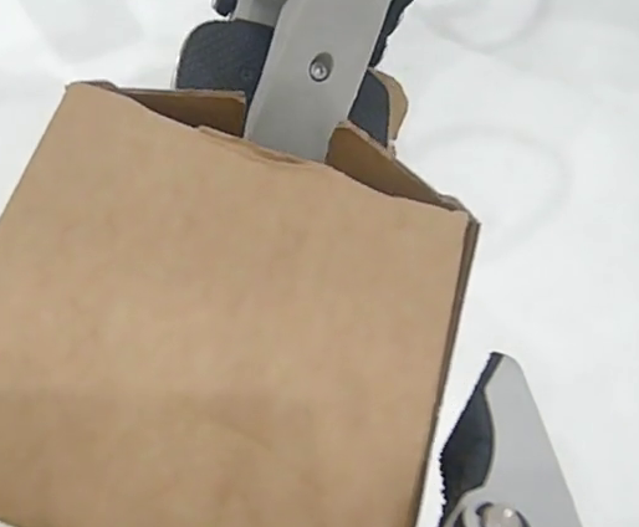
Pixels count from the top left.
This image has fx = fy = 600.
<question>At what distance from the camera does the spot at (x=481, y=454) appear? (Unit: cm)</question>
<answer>Estimated at 10.2 cm.</answer>
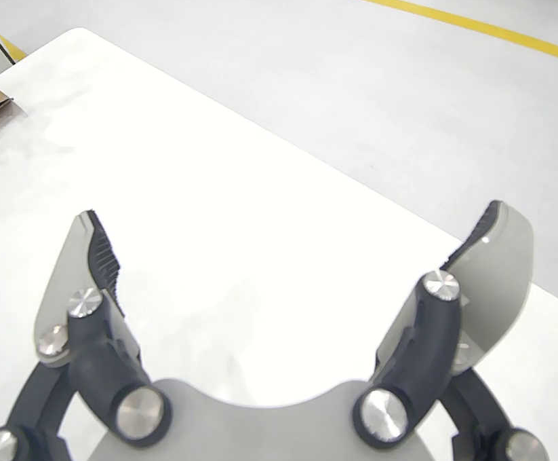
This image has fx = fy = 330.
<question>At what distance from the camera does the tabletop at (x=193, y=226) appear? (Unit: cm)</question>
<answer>Estimated at 36.4 cm.</answer>
